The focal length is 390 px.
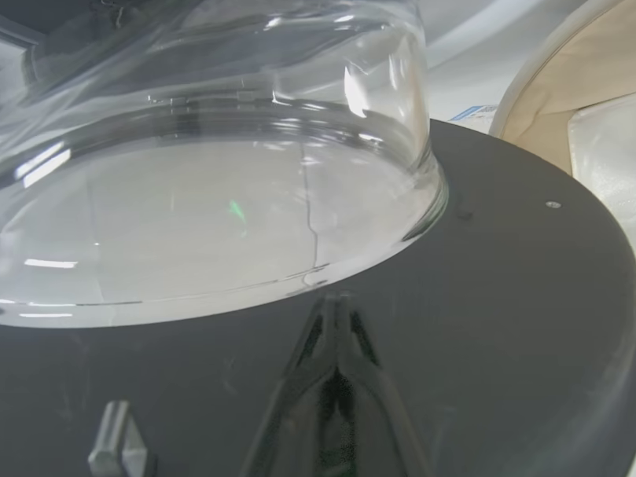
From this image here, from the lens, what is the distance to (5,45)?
30.6 cm

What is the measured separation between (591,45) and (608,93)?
75 mm

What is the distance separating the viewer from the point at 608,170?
14.30 inches

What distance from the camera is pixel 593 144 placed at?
37.1 cm

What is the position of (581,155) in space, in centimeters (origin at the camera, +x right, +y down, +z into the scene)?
(26.8, -8.5, 38.2)

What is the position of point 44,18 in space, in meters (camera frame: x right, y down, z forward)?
(-0.207, -0.167, 0.301)

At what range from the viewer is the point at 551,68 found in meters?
0.32

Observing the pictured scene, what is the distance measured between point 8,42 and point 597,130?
20.32 inches

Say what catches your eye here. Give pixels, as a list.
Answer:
- glass bowl (167, 204)

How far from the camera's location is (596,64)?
299 mm

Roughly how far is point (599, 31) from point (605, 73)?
53 millimetres

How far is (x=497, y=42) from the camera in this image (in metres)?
0.33

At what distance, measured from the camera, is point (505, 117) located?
373 mm

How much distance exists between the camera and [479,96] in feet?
1.50

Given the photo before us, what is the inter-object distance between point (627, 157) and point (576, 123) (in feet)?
0.19
